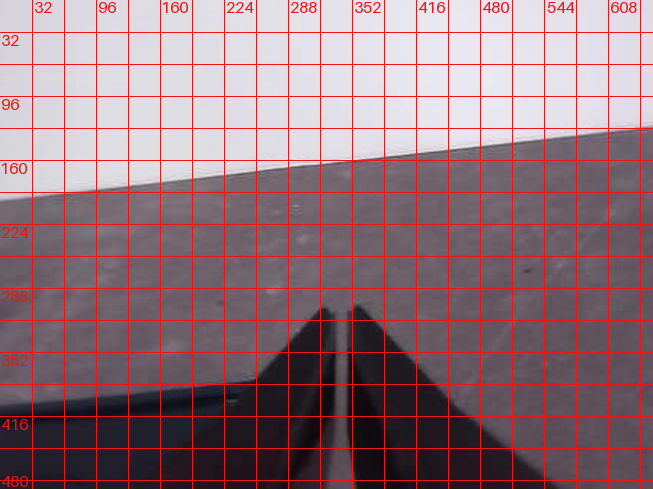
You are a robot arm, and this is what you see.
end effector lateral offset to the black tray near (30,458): 16 centimetres left
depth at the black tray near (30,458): 35 centimetres
